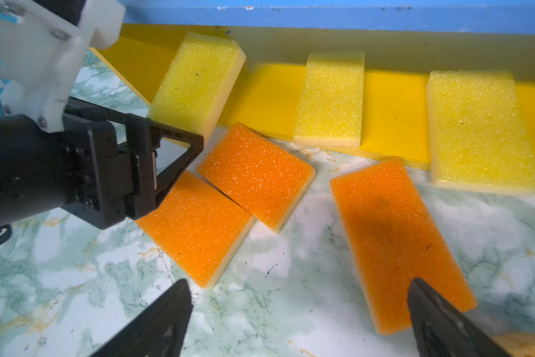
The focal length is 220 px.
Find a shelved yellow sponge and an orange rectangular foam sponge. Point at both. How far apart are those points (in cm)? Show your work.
Shelved yellow sponge: pixel (197, 84), depth ≈ 23.6 cm
Orange rectangular foam sponge: pixel (397, 244), depth ≈ 18.0 cm
Gap across the image ≈ 23.0 cm
Depth gap = 23.6 - 18.0 = 5.6 cm
Total distance = √(gap across the image² + depth gap²) = √(23.0² + 5.6²) = 23.7 cm
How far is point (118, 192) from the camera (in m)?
0.15
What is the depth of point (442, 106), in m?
0.22
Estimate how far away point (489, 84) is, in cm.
21.6
